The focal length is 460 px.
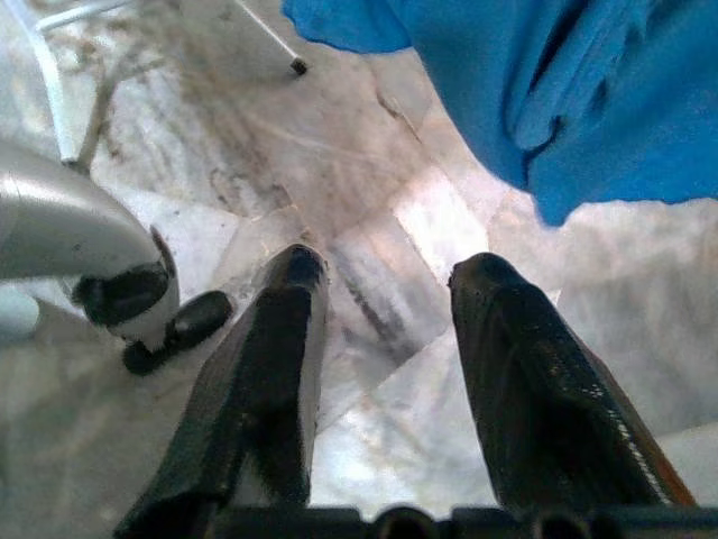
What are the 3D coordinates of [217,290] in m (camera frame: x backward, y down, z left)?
(-0.761, 0.046, 0.235)

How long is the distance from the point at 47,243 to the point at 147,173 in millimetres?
567

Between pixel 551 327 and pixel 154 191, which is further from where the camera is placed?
pixel 154 191

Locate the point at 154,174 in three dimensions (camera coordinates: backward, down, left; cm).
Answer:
(-82.0, -15.7, 36.6)

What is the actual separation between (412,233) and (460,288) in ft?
2.47

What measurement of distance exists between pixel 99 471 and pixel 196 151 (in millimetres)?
546

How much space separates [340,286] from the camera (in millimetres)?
798

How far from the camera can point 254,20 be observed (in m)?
0.96

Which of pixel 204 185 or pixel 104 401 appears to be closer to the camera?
pixel 104 401

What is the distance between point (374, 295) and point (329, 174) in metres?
0.25

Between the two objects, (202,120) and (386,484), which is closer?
(386,484)

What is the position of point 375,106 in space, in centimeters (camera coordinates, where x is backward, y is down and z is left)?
(-92.8, -31.7, -3.5)

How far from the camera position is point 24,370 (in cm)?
69.2

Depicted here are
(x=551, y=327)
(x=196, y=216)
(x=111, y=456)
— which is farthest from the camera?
(x=196, y=216)

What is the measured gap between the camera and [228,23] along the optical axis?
3.125 ft

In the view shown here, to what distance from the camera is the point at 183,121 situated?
86.3cm

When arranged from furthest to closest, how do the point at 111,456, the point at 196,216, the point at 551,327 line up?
the point at 196,216
the point at 111,456
the point at 551,327

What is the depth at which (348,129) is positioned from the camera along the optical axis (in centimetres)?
90.1

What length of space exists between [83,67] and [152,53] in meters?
0.13

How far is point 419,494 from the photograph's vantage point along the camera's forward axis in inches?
28.37

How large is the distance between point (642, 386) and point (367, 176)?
641 mm

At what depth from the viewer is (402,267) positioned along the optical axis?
32.31 inches

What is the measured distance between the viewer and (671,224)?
95.2 cm
